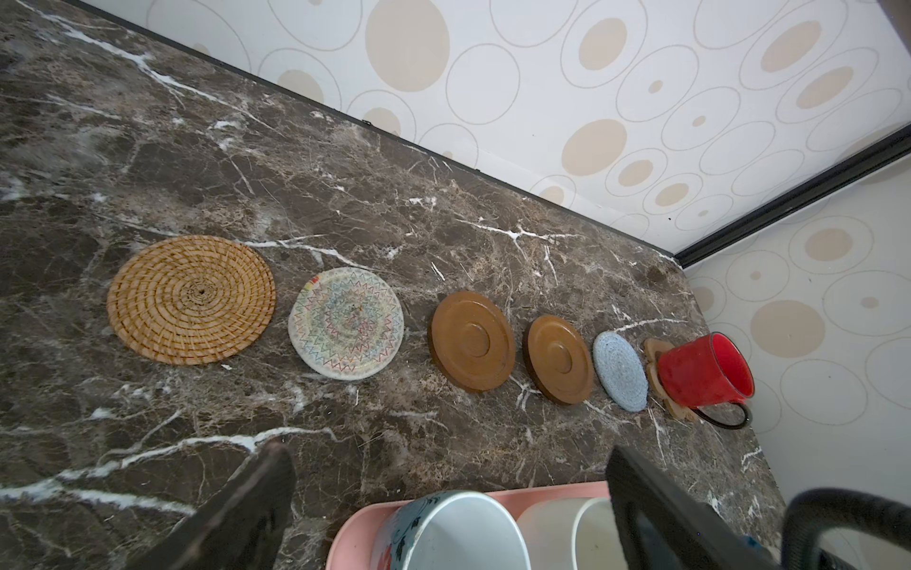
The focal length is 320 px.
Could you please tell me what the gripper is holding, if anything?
The gripper does not appear to be holding anything.
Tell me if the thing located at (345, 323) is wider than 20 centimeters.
no
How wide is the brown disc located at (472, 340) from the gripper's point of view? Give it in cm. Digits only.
10.9
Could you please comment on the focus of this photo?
The countertop and the items on it look fairly sharp, while the dark gripper parts close to the camera are blurred.
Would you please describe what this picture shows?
The picture shows a row of round mats and discs on a dark marbled countertop, with a red mug at the right end, a pink tray holding pale cups in the foreground, and a white wall patterned with circles and ovals behind.
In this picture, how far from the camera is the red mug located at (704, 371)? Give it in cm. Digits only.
44.2
